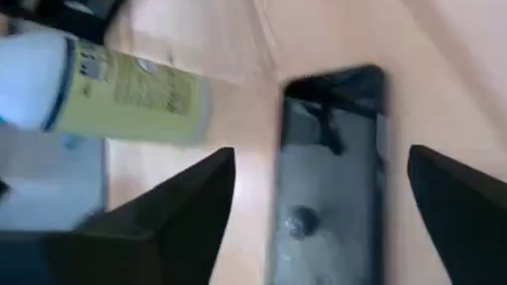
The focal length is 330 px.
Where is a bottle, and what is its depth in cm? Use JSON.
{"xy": [59, 84], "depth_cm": 19.5}
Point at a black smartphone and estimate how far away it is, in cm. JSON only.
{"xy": [324, 253], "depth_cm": 17.6}
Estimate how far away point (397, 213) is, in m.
0.154
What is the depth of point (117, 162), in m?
0.400
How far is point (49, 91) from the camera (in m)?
0.193
